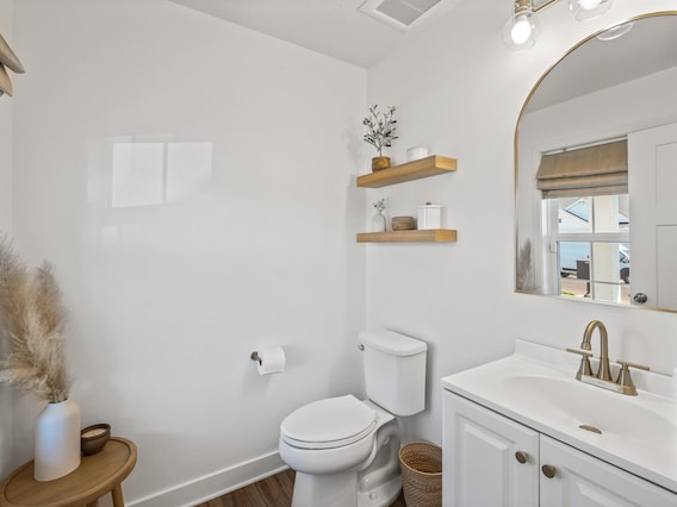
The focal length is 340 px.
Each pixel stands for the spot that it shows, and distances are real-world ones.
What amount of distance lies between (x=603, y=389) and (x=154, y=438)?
6.23 ft

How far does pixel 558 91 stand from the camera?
1371mm

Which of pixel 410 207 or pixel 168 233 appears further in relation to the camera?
pixel 410 207

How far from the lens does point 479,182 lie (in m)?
1.65

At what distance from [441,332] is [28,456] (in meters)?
1.92

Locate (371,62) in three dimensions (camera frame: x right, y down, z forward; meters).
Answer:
(0.21, -1.26, 2.26)

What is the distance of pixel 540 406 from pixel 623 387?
0.26 metres

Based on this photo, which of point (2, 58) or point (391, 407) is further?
point (391, 407)

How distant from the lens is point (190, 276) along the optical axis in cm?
174

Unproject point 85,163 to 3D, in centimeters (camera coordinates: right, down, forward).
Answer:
(-112, -40, 150)

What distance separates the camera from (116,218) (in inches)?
61.8

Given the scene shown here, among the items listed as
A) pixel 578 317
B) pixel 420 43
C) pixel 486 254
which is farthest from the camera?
pixel 420 43

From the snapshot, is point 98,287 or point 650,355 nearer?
point 650,355

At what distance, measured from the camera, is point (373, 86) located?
230 centimetres

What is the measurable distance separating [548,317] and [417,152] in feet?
3.33

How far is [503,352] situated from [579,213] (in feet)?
2.18

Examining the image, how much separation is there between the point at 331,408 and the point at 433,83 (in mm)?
1818

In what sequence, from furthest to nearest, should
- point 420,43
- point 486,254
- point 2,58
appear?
1. point 420,43
2. point 486,254
3. point 2,58

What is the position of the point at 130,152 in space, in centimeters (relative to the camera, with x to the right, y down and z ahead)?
(-97, -47, 159)

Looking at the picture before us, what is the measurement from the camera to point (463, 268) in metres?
1.72

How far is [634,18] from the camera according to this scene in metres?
1.17

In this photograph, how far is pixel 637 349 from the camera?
118 centimetres

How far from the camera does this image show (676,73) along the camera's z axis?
42.6 inches
